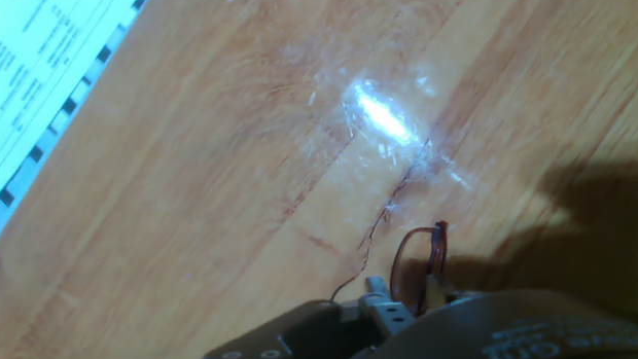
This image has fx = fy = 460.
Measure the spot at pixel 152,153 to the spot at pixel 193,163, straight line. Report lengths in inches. 1.3
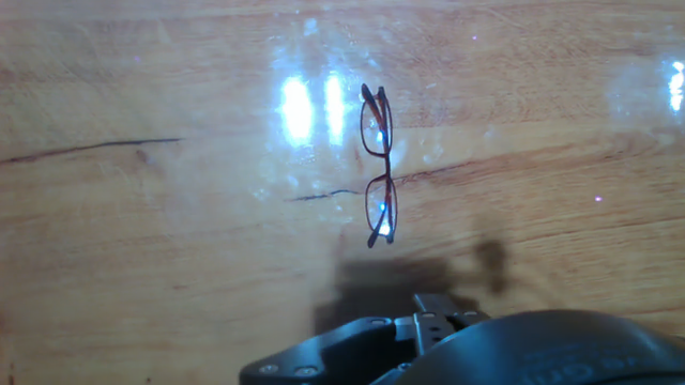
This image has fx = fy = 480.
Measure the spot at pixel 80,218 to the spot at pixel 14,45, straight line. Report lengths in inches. 6.2
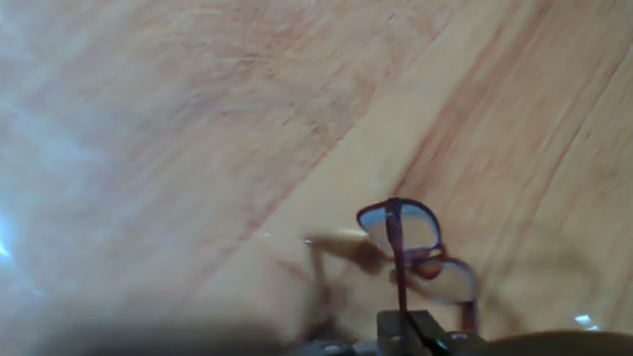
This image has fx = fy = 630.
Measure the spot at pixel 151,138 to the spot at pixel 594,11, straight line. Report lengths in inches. 11.2
